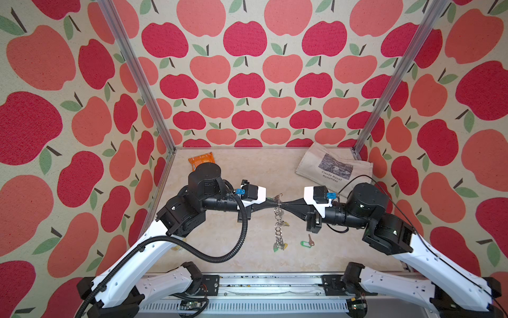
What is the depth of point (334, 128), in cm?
116.9
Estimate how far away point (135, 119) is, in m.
0.915
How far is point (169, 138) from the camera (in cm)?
123.5
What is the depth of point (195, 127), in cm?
118.3
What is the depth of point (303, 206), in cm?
47.4
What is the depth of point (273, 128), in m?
1.176
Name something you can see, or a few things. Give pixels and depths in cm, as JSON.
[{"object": "green tag with silver key", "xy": [309, 244], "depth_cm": 84.9}]
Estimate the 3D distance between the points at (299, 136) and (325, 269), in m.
0.739
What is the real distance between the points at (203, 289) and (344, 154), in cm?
103.8
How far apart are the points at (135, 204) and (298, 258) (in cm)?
77.6
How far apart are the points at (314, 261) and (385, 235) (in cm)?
47.0
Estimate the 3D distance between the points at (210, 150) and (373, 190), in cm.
98.5
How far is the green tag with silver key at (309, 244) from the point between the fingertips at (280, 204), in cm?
44.6
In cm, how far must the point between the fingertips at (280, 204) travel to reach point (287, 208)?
1.9
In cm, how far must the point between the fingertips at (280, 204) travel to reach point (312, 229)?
9.7
